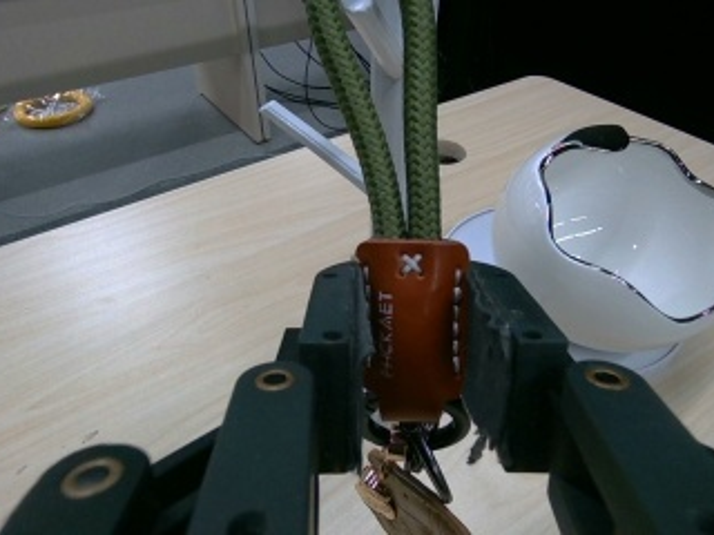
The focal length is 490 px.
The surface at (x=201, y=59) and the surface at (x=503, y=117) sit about 1220 mm from each other.
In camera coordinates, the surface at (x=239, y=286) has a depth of 352 mm.
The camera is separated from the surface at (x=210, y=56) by 1497 mm.
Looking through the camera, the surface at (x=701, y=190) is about 286 mm away.
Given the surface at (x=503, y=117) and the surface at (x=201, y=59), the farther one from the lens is the surface at (x=201, y=59).
